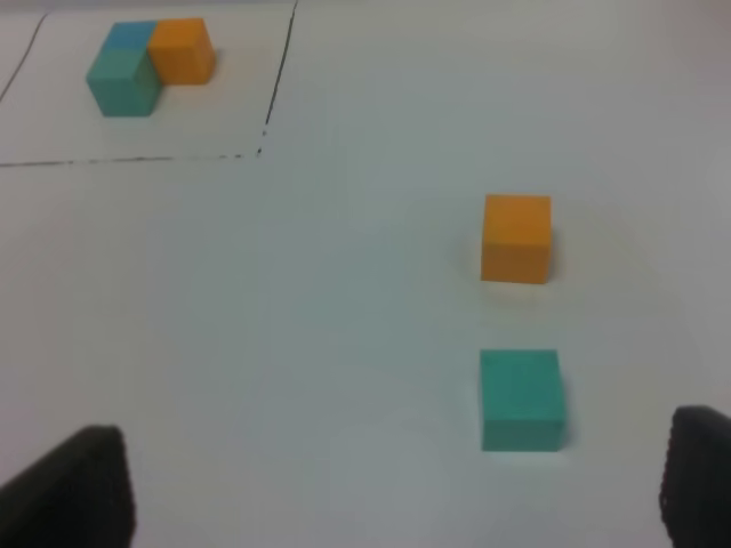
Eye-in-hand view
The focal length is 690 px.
> If the arm adds an item to the right end of the row formed by the loose orange block @ x=516, y=236 and the template @ x=229, y=126, which one does it go next to, the loose orange block @ x=516, y=236 or the template @ x=229, y=126?
the loose orange block
> In standard pixel coordinates, does the template @ x=229, y=126 have a larger x-coordinate than the loose orange block @ x=516, y=236?
no
